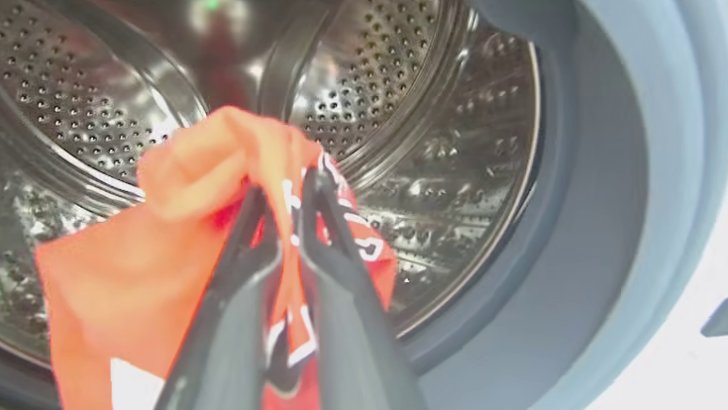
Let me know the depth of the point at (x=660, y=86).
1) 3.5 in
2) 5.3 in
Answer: 2) 5.3 in
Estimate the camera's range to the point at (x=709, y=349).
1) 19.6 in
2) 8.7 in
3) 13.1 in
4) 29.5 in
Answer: 2) 8.7 in
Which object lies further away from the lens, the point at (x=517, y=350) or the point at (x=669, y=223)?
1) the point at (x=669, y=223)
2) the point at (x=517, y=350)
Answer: 2) the point at (x=517, y=350)
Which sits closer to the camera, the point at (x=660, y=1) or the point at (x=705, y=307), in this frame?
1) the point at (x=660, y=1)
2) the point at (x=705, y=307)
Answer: 1) the point at (x=660, y=1)
